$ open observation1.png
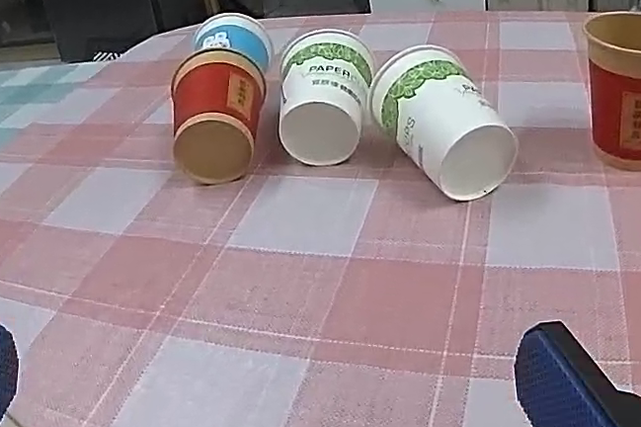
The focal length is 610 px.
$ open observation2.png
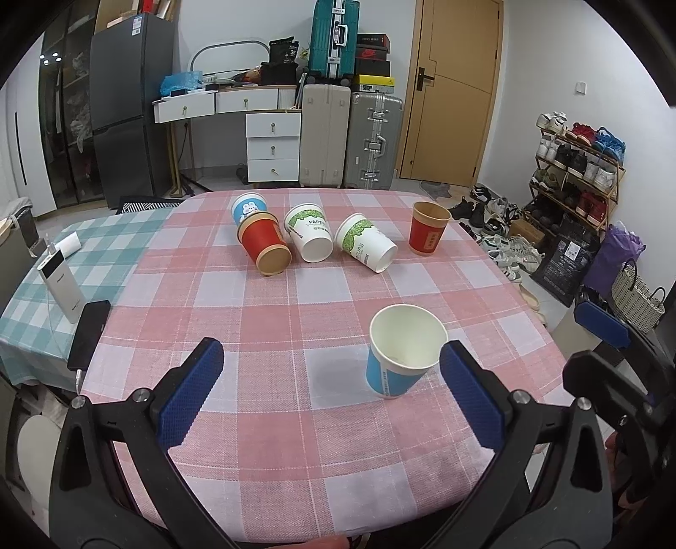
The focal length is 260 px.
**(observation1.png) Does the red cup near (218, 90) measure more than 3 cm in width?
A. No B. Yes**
B

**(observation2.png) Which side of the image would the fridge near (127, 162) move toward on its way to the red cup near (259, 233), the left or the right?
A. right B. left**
A

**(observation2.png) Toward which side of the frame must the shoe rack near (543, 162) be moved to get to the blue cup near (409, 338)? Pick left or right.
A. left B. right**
A

